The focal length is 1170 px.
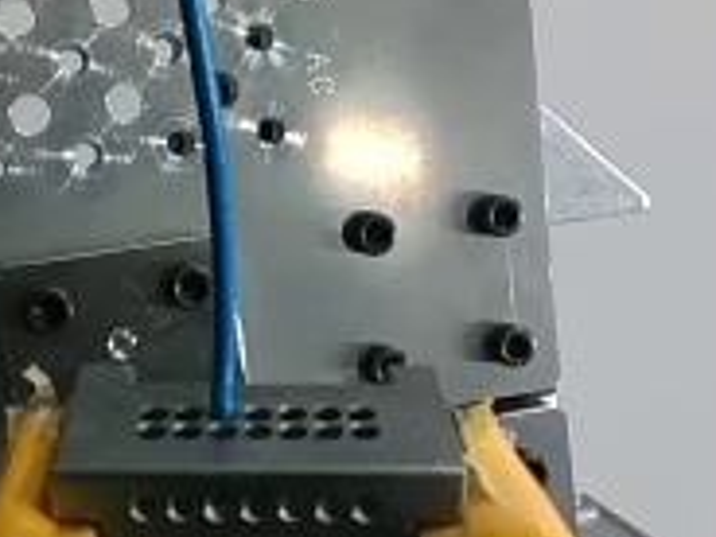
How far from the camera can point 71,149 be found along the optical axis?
9.51 inches

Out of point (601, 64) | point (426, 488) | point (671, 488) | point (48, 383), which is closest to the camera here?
point (426, 488)

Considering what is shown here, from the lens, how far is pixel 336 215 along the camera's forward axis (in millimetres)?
260

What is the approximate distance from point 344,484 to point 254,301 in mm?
145

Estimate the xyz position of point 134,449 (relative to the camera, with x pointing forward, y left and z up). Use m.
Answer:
(0.116, 0.022, -0.018)

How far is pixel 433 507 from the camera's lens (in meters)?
0.117

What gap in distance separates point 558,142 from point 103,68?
11.3 cm

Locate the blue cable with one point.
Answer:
[200,83]

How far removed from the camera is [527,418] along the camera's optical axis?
277 mm

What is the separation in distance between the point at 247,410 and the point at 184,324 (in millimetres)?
127

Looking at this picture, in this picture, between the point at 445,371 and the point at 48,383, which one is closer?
the point at 48,383

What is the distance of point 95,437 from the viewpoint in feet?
0.387

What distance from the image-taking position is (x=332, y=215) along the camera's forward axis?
26.0 cm

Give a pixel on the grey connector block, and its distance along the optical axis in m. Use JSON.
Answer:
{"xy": [262, 465], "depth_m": 0.114}

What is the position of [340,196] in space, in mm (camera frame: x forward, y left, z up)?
(260, 4, 16)

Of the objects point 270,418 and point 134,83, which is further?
point 134,83

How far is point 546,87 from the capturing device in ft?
0.961

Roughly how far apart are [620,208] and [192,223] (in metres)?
0.113

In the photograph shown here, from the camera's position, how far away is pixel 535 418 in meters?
0.277
